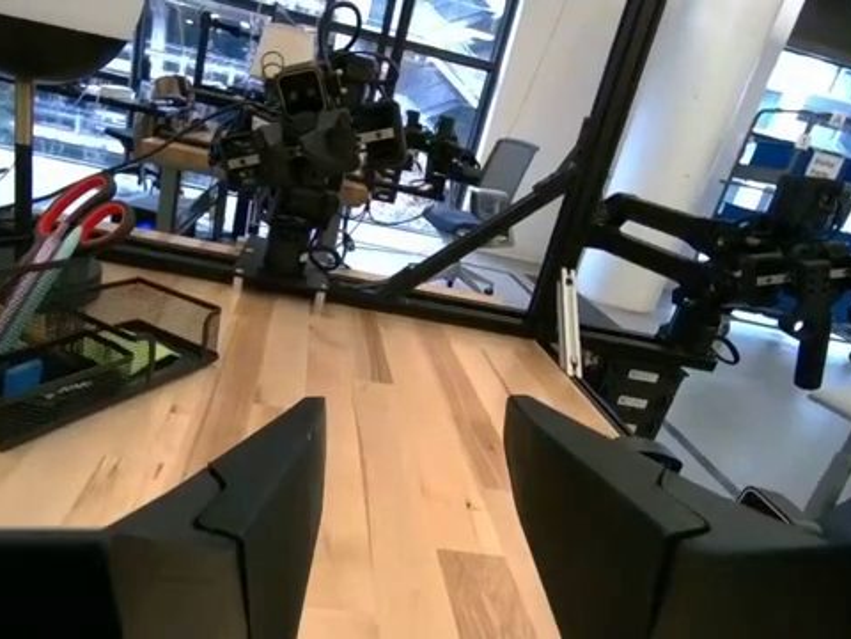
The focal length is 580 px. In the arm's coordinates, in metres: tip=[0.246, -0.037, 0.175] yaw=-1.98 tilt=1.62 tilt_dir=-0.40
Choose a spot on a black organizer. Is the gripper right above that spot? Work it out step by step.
Black organizer: pixel (85, 355)
Spot straight below the gripper: below the picture
Gap right in the picture ≈ -0.197 m
Gap up in the picture ≈ 0.310 m
Picture right, in the arm's axes = (cos(yaw), sin(yaw)) = (cos(-1.98), sin(-1.98)) = (-0.398, -0.917)
Picture up, in the arm's axes = (-sin(yaw), cos(yaw)) = (0.917, -0.398)
Move = gap right × picture right + gap up × picture up = -0.197 × (-0.398, -0.917) + 0.310 × (0.917, -0.398) = (0.363, 0.057) m
Target = tip + move = (0.246, -0.037) + (0.363, 0.057) = (0.609, 0.020) m
Length of the move = √(0.363² + 0.057²) = 0.367 m
Lined up (within 0.02 m)? 0.367 ≥ 0.02, so no
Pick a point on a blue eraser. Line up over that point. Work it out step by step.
Blue eraser: pixel (22, 375)
Spot straight below the gripper: below the picture
Gap right in the picture ≈ -0.216 m
Gap up in the picture ≈ 0.260 m
Picture right, in the arm's axes = (cos(yaw), sin(yaw)) = (cos(-1.98), sin(-1.98)) = (-0.398, -0.917)
Picture up, in the arm's axes = (-sin(yaw), cos(yaw)) = (0.917, -0.398)
Move = gap right × picture right + gap up × picture up = -0.216 × (-0.398, -0.917) + 0.260 × (0.917, -0.398) = (0.324, 0.095) m
Target = tip + move = (0.246, -0.037) + (0.324, 0.095) = (0.570, 0.058) m
Length of the move = √(0.324² + 0.095²) = 0.338 m
Lined up before the move (within 0.02 m)? 0.338 ≥ 0.02, so no
